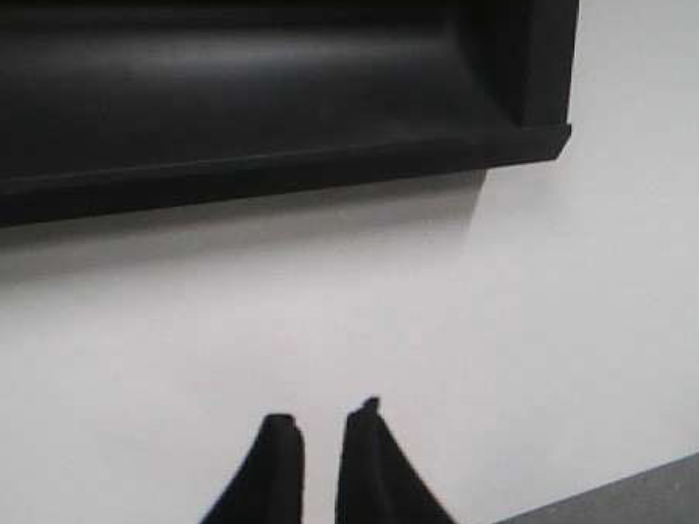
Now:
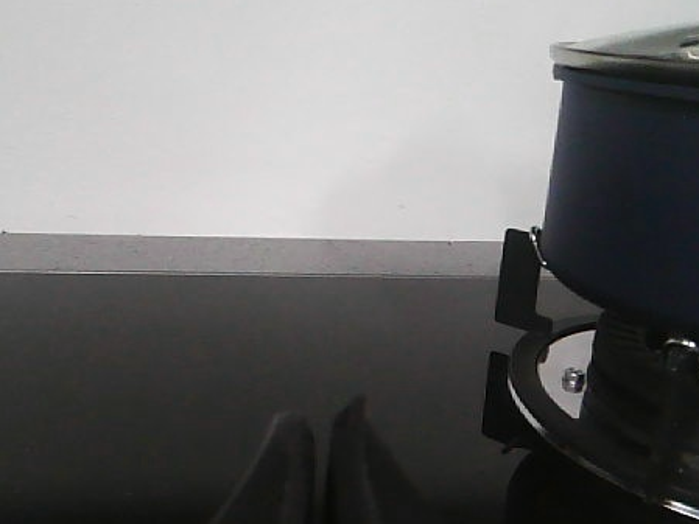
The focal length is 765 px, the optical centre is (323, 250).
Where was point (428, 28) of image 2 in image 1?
[70, 446]
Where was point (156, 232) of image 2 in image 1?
out of view
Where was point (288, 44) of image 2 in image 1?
out of view
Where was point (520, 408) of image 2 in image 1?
out of view
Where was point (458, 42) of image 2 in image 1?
[110, 450]
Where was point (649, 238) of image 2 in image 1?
out of view
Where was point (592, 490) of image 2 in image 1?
out of view
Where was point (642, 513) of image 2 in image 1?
out of view
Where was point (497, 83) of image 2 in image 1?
[165, 476]
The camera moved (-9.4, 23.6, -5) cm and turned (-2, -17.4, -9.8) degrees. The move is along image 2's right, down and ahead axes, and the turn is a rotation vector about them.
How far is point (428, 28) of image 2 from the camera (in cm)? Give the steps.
Same point in image 1: (70, 446)
Lens distortion: small
Without the rotation = (70, 446) rotated by (2, 17.4, 9.8) degrees = (286, 384)
Disparity in y = 384 - 28 = 356 px
Pixels from centre = 384 - 250 = 134 px
Depth = (focal length * move down - pixels from centre * move ahead) / disparity = (765 * 23.6 - 134 * (-5)) / 356 = (18054 - (-670)) / 356 = 18724 / 356 = 52.6 cm
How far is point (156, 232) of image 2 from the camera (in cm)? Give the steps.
Same point in image 1: out of view, so can't triangulate
Depth ~ 55.6 cm
